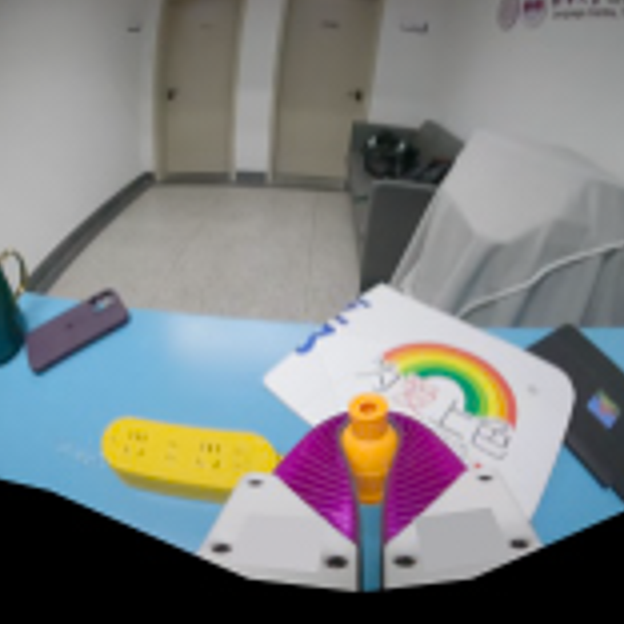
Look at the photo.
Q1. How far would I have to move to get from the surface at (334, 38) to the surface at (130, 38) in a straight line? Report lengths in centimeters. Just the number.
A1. 198

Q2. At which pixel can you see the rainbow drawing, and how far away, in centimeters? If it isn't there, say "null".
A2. (426, 374), 35 centimeters

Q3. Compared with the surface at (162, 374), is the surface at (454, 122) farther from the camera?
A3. yes

